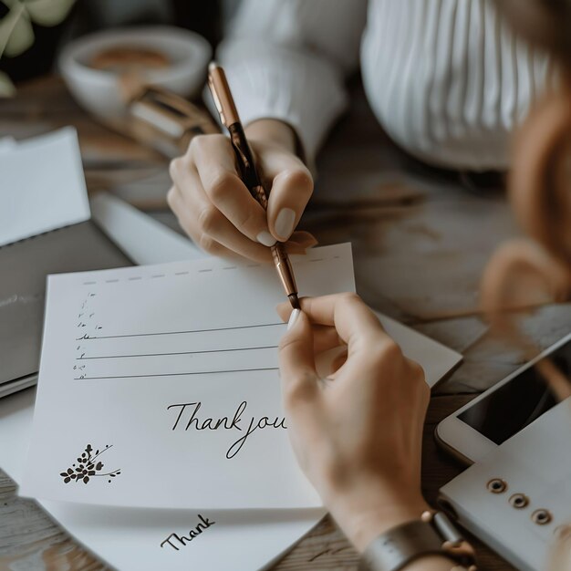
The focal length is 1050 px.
is the fountain pen closer than 35 cm to the camera
Reply YES or NO. -> NO
Range to the small blank white card at (171, 387)? A rough figure will do. -> ~53 cm
Q: distance between the white ceramic bowl at (108, 82) and the fountain pen at (248, 169)? A rough figure will do. -> ~24 cm
Q: distance between the surface at (250, 79) and the small blank white card at (171, 387)? A rough figure will do. -> ~31 cm
what depth is the white ceramic bowl at
A rough figure will do. -> ~78 cm
